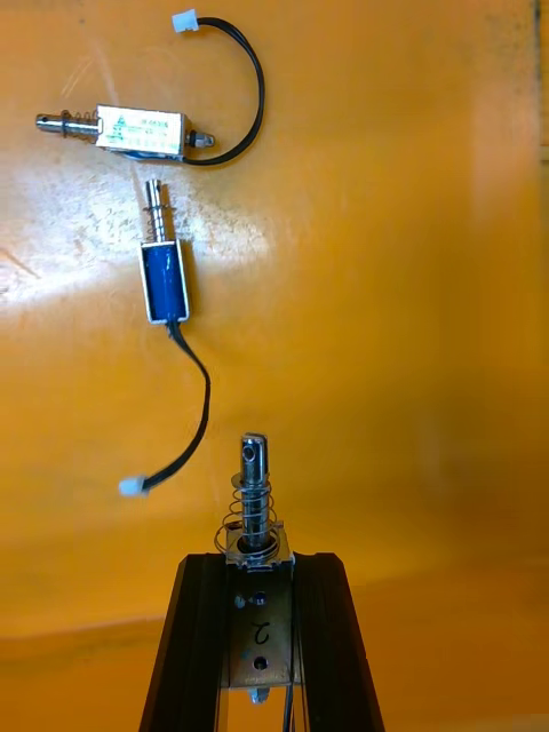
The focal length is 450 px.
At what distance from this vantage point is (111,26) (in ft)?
0.517

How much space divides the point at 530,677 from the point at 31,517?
0.705ft

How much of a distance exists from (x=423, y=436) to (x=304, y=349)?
6.6 cm

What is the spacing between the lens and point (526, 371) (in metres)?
0.188

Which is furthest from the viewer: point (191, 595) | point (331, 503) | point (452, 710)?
point (331, 503)

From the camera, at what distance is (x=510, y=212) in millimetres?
172

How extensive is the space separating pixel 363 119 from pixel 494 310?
9.1cm

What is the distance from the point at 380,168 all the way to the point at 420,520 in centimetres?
15.4

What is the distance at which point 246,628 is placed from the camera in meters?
0.092

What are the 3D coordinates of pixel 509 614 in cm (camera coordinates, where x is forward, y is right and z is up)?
(18.7, 10.3, -10.9)

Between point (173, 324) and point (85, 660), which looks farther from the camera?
point (85, 660)

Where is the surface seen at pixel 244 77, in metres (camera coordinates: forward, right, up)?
(0.161, -0.007, 0.100)

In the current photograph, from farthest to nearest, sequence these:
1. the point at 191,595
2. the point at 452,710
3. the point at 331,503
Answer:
the point at 331,503 > the point at 452,710 > the point at 191,595

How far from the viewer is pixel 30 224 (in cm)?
17.5

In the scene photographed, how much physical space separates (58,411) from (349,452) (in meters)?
0.128

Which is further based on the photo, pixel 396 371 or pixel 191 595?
pixel 396 371

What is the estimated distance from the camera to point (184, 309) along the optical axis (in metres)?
0.170

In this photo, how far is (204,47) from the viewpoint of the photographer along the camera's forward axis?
159 millimetres

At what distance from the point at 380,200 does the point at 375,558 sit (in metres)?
0.160

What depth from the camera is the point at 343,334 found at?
18.5 cm

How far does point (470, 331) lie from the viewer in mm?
184

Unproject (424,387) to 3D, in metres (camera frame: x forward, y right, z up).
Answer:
(0.190, 0.068, -0.014)

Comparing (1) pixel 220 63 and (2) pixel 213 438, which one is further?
(2) pixel 213 438
